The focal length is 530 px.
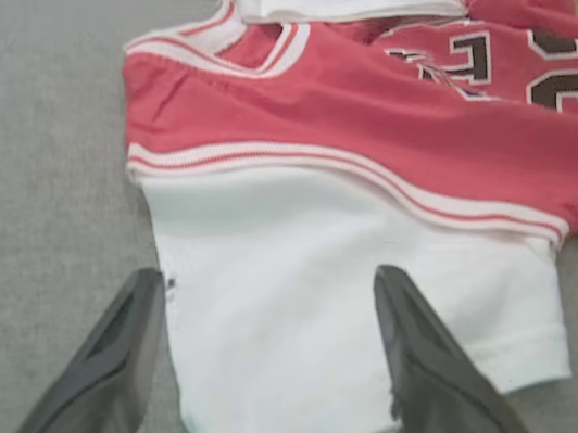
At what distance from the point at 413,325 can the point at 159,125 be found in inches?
5.57

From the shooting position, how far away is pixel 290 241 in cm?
17.0

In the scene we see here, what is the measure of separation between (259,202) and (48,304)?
0.232 feet

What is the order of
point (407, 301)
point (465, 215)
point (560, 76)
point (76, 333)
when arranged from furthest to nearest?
point (560, 76), point (465, 215), point (76, 333), point (407, 301)

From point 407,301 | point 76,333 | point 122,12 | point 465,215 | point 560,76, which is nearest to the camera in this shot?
point 407,301

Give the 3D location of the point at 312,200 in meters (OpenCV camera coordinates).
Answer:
(0.007, -0.005, 0.178)

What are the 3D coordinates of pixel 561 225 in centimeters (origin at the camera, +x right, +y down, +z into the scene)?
(9.6, 0.3, 19.1)

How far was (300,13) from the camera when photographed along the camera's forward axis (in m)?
0.30

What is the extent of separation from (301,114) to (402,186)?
0.184 feet

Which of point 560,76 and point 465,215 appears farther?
point 560,76

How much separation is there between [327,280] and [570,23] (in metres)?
0.22

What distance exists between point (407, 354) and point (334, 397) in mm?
53

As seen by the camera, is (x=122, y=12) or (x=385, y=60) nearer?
(x=385, y=60)

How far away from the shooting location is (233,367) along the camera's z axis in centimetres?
13.4

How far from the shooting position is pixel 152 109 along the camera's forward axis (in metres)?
0.20

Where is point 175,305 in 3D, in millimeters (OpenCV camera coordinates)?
(-32, 25, 147)

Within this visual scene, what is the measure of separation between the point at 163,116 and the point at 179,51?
4.2cm

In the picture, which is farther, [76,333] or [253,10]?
[253,10]

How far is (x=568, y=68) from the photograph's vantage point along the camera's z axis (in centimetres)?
27.6

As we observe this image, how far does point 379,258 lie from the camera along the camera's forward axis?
0.564ft

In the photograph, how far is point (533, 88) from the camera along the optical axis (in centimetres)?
27.6

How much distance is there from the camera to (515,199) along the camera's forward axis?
0.671 feet

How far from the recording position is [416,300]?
9.4 cm
